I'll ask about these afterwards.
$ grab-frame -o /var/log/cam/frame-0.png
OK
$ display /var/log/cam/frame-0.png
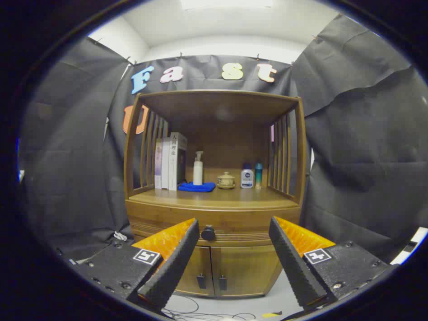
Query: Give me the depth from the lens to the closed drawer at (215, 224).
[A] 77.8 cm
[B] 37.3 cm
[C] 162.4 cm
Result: [B]
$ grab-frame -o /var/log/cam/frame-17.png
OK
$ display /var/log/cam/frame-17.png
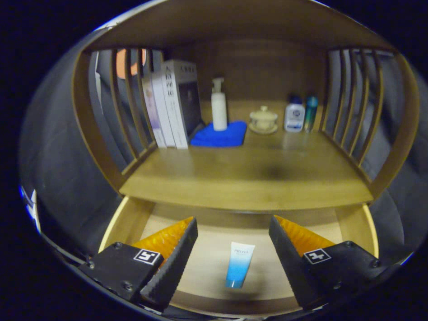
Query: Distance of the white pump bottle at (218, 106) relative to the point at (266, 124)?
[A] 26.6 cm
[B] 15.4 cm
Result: [B]
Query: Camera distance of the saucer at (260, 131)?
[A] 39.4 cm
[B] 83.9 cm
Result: [A]
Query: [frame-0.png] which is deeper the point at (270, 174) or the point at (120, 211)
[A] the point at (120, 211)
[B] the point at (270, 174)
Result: [A]
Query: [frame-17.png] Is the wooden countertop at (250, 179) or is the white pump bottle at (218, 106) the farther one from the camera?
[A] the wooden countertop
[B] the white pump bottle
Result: [B]
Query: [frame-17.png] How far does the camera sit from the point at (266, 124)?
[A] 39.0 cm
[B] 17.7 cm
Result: [A]
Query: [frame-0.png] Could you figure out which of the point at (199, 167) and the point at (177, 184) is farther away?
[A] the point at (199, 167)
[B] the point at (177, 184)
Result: [A]
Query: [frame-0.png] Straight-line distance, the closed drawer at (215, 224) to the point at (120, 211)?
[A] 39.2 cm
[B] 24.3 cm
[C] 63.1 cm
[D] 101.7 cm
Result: [D]
